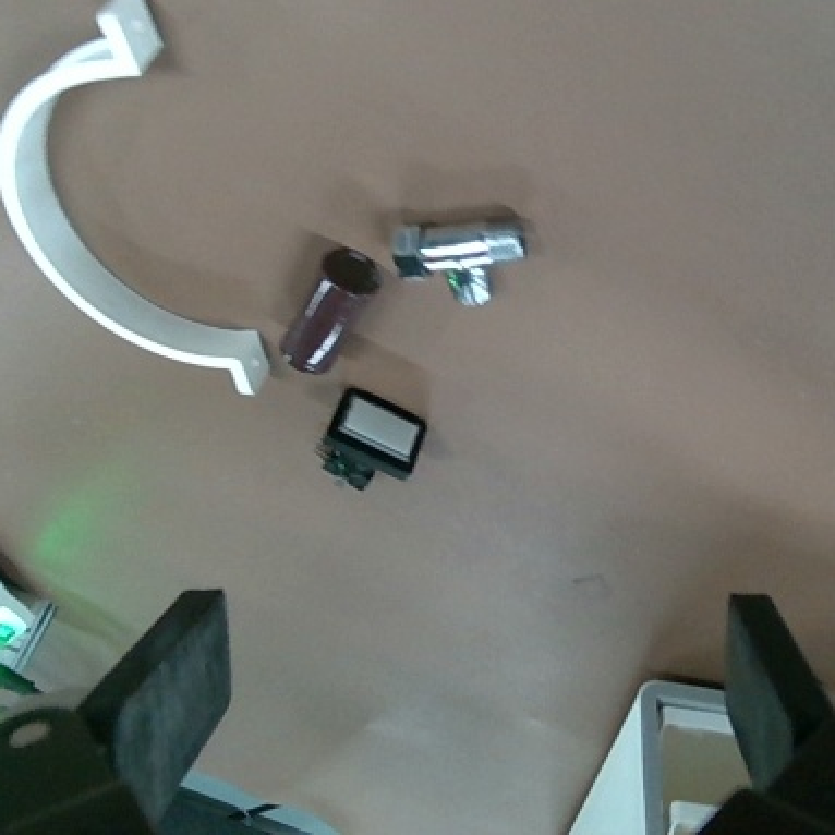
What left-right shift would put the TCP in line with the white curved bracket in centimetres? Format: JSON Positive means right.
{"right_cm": -14.7}
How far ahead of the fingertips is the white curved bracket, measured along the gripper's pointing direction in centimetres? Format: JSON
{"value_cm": 17.7}
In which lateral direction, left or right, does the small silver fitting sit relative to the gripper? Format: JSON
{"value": "left"}
